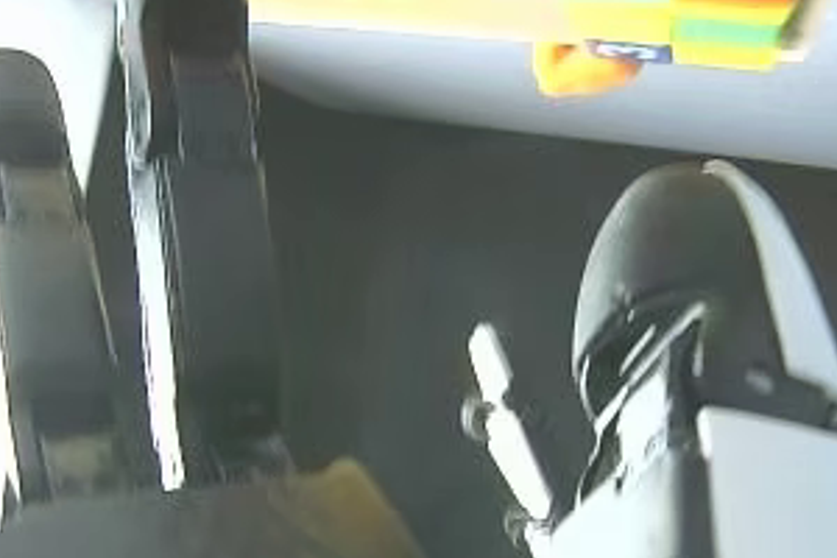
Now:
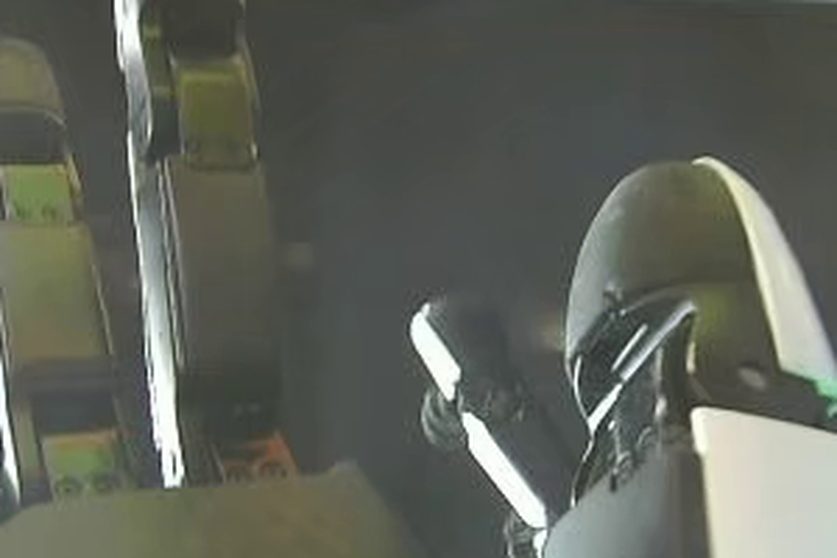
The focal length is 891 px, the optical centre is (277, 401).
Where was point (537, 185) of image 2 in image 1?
[560, 293]
